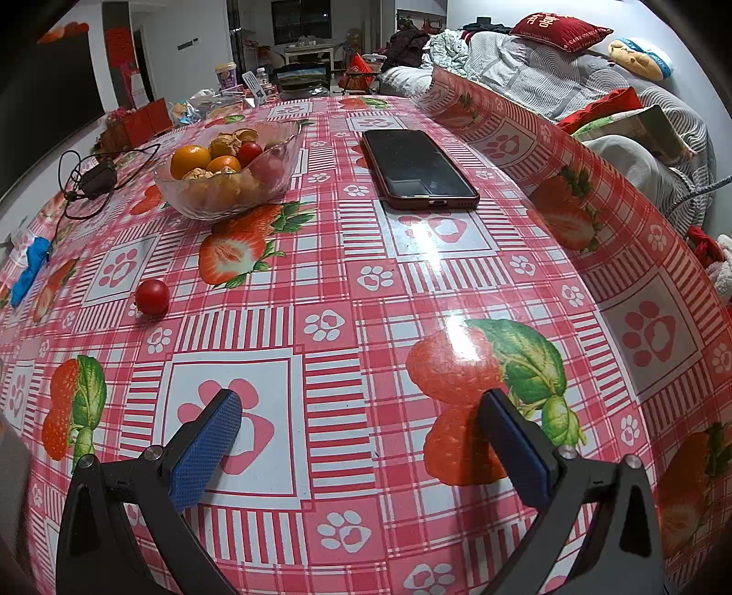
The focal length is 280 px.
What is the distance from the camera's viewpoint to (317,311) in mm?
138

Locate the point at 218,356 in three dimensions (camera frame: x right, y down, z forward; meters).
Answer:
(-0.068, 0.021, 0.123)

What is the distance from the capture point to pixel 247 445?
3.91 inches

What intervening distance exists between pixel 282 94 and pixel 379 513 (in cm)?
86.3

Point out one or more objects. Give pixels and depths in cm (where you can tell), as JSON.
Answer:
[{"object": "lone red tomato", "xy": [152, 296], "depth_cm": 12.8}, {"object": "worktop", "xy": [348, 293], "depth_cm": 14.4}, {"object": "clear glass bowl", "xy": [279, 176]}, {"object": "dark phone", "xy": [419, 167], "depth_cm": 21.0}]

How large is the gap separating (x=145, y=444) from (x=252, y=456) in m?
0.059

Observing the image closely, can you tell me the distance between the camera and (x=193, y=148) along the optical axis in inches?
6.84

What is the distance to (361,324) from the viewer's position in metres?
0.133

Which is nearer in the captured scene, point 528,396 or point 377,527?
point 377,527

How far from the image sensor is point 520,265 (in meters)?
0.156

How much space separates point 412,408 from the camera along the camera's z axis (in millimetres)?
110

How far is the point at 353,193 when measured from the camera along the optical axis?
201mm

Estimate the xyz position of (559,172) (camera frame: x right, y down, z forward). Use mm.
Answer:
(179, -125, 180)

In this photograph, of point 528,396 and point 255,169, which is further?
point 255,169

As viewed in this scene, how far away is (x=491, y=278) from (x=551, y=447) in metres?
0.106

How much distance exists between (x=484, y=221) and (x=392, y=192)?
0.070m

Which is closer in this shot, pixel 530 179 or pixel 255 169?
pixel 255 169

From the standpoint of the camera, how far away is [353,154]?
24.7 cm
